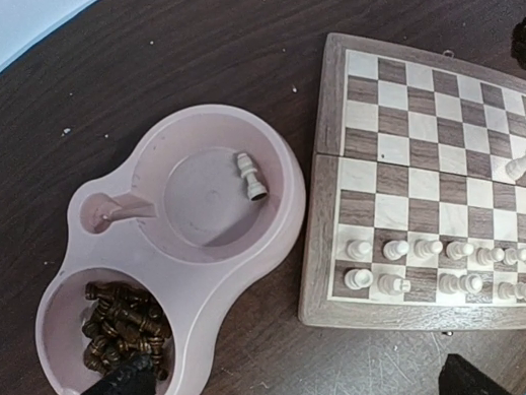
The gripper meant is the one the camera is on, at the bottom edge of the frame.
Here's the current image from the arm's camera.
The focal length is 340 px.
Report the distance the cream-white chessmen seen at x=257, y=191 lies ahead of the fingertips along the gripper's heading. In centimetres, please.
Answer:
19.8 centimetres
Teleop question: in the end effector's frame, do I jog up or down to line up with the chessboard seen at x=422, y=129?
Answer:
up
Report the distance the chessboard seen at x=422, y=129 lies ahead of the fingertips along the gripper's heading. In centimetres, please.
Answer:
24.5 centimetres
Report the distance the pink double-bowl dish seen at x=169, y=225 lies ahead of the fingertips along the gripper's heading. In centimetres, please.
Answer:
18.5 centimetres
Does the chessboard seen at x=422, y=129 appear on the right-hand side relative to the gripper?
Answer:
yes
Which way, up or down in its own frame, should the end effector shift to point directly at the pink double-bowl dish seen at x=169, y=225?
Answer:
down
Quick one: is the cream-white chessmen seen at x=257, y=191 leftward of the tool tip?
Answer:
yes
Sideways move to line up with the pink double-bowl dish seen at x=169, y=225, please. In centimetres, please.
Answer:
left 11.2 centimetres
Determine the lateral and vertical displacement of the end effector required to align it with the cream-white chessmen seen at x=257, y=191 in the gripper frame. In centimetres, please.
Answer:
left 3.4 centimetres, then down 2.3 centimetres
